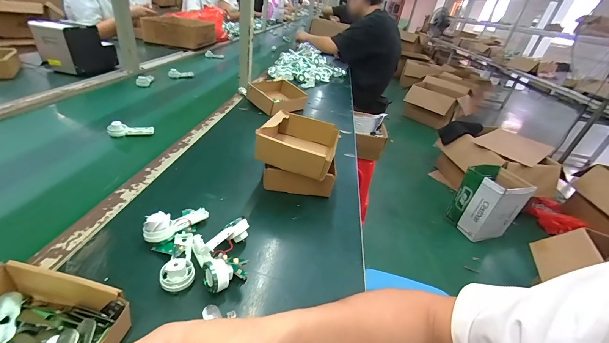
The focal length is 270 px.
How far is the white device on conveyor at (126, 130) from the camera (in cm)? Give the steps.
Endpoints: (106, 129), (154, 129)
True size: about 11.3 cm
Apparent size = 154 - 106 = 48 px
Depth = focal length * true size / apparent size = 270 * 11.3 / 48 = 63.6 cm
